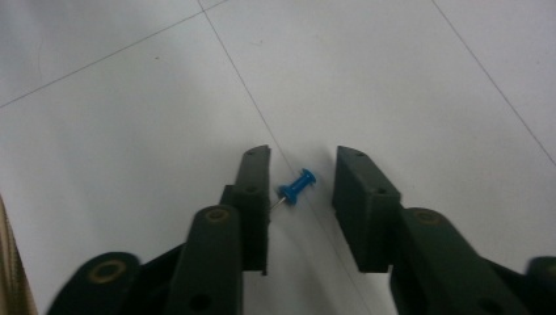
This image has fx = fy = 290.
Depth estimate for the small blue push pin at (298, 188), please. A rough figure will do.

106 millimeters

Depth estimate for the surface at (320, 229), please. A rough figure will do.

110 millimeters

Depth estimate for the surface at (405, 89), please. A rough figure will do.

120 millimeters

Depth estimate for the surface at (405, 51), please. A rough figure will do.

123 millimeters

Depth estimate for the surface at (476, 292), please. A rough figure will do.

47 millimeters

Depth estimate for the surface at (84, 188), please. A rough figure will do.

113 millimeters

